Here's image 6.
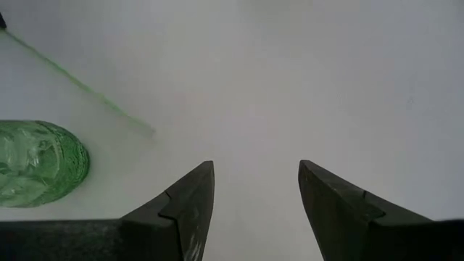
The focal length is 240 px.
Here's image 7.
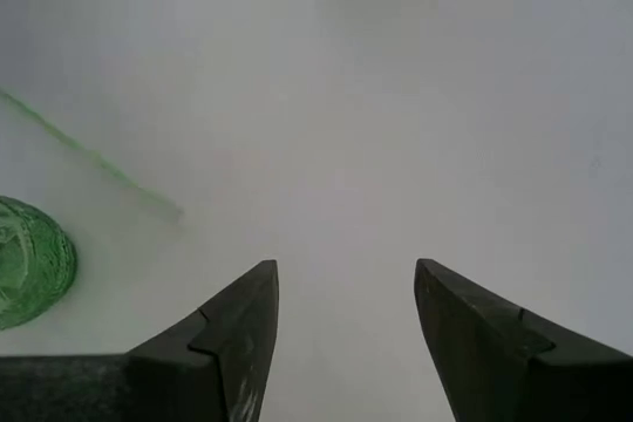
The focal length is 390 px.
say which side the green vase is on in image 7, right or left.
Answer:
left
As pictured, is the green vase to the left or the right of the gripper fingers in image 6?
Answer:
left
